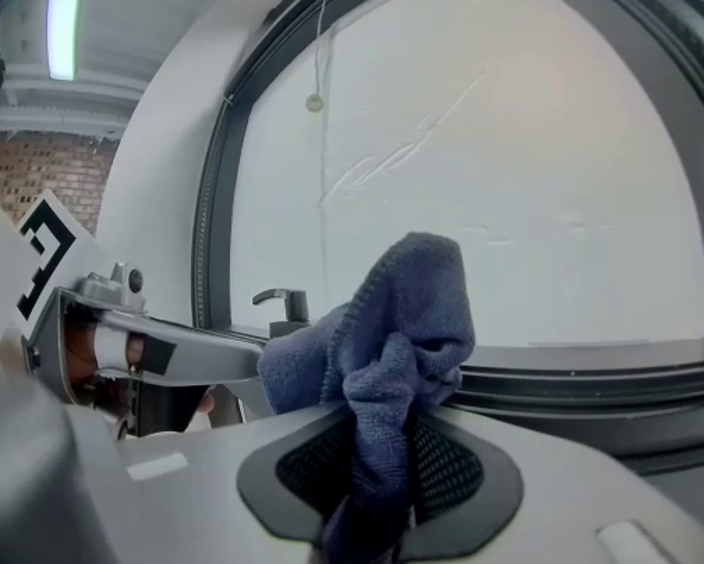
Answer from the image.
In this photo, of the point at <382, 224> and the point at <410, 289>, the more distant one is the point at <382, 224>.
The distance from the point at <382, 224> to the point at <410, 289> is 15.9 cm.
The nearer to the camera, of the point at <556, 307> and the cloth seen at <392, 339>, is the cloth seen at <392, 339>.
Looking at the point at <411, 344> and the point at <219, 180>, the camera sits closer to the point at <411, 344>.
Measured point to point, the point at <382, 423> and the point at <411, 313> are 3.9 cm apart.
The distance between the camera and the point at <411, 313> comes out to 7.1 cm.
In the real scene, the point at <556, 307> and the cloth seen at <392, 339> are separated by 13.7 cm, point to point.
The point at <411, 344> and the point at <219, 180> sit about 68.1 cm from each other.
